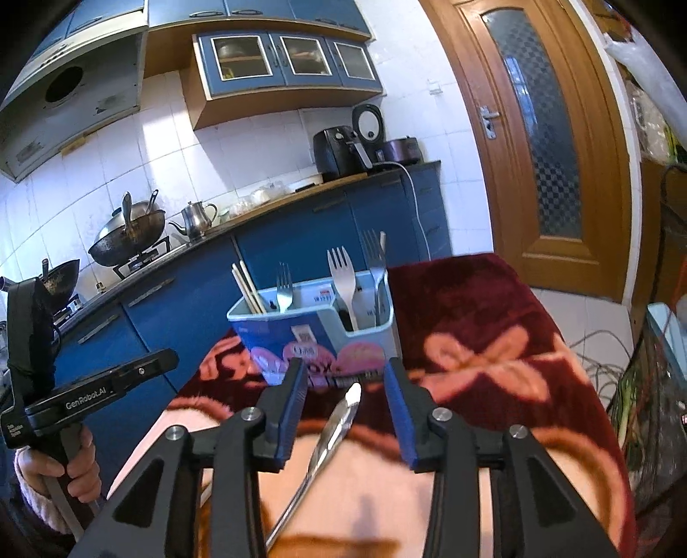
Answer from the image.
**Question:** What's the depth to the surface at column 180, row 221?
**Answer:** Around 98.8 centimeters.

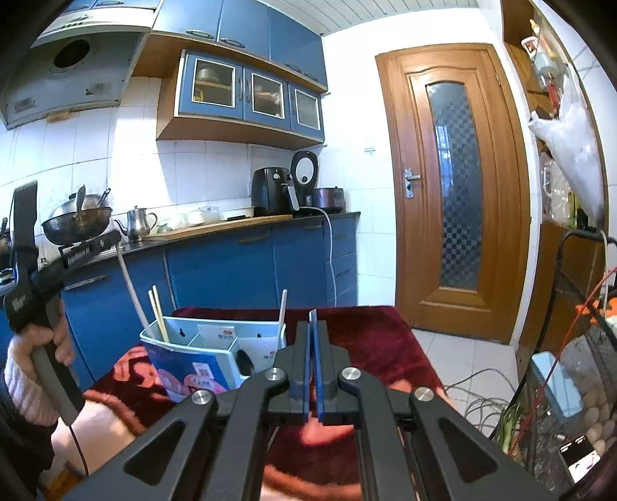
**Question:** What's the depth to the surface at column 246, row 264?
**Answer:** Around 91.5 centimeters.

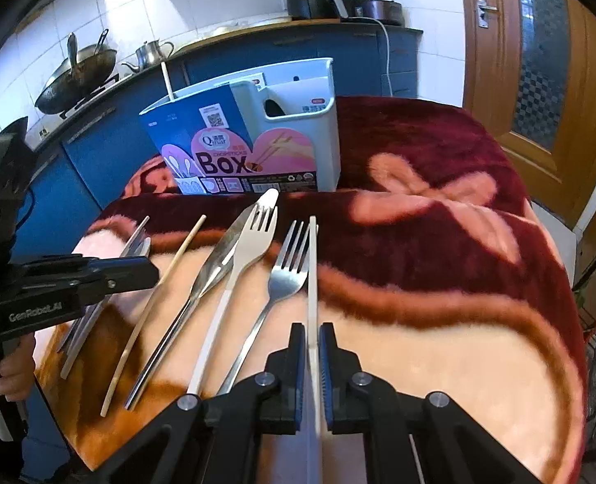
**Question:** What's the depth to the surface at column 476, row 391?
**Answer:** Around 8.7 centimeters.

